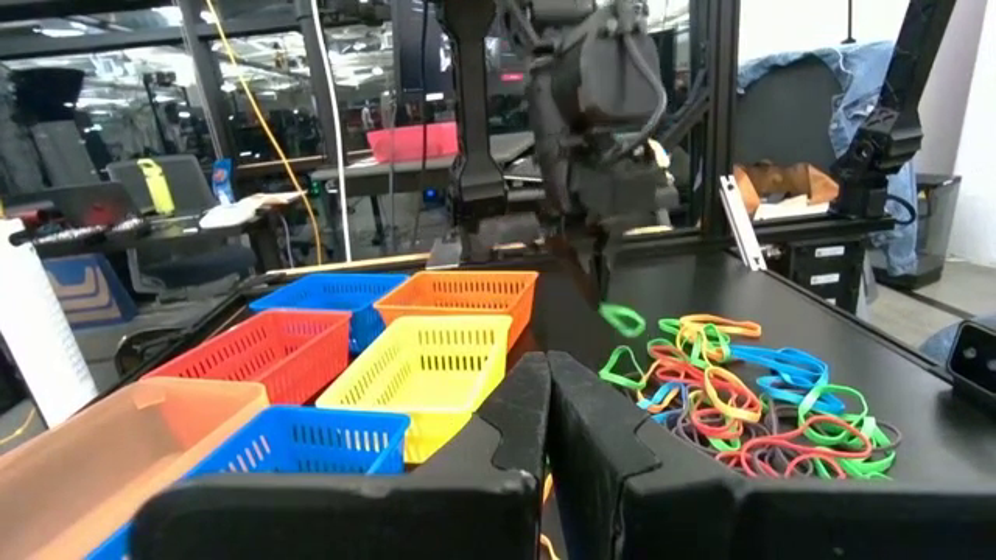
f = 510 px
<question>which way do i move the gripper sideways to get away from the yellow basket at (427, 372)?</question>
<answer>Right</answer>
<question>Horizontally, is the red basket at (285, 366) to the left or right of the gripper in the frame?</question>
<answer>Left</answer>
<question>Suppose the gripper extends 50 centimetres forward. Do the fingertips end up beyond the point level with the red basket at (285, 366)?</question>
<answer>Yes</answer>
